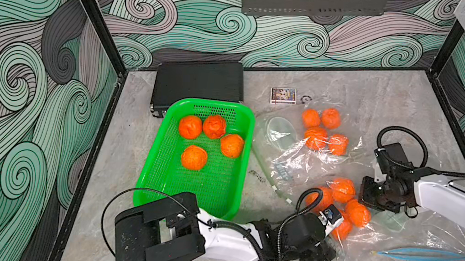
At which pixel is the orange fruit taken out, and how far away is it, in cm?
(190, 126), 98.7 cm
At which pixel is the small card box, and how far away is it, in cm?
(279, 95), 113.5 cm
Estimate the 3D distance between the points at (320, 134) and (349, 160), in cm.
11.8
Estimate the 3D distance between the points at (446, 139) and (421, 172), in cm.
45.5
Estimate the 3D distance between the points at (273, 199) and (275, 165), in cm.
9.9
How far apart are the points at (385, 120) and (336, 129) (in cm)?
17.9
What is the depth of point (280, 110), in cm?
107.7
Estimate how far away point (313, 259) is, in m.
0.732
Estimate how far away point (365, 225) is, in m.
0.812
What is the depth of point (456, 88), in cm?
115.6
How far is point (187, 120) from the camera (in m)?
0.998
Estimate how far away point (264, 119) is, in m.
1.040
